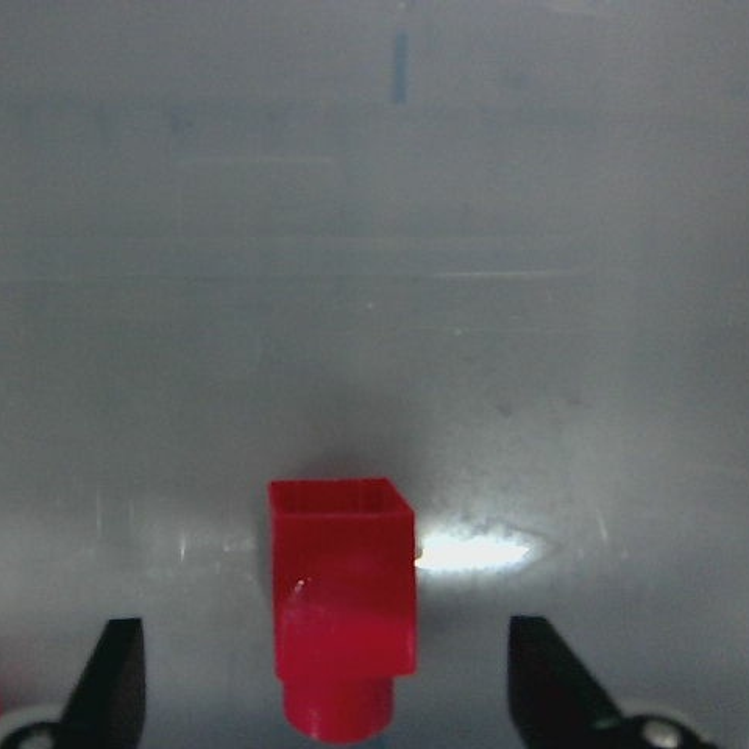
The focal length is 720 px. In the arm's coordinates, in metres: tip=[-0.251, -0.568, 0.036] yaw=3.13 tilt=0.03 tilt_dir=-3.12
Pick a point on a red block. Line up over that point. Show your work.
Red block: at (342, 534)
Where the gripper would land: (331, 636)
Gap right in the picture ~ 0.002 m
Gap up in the picture ~ 0.025 m
Picture right, in the arm's axes = (cos(yaw), sin(yaw)) = (cos(3.13), sin(3.13)) = (-1.000, 0.012)
Picture up, in the arm's axes = (-sin(yaw), cos(yaw)) = (-0.012, -1.000)
Move = gap right * picture right + gap up * picture up = 0.002 * (-1.000, 0.012) + 0.025 * (-0.012, -1.000) = (-0.002, -0.025) m
Target = tip + move = (-0.251, -0.568) + (-0.002, -0.025) = (-0.253, -0.593) m
Length of the move = sqrt((-0.002)**2 + (-0.025)**2) = 0.025 m
Lined up before the move (within 0.02 m)? 0.025 >= 0.02, so no
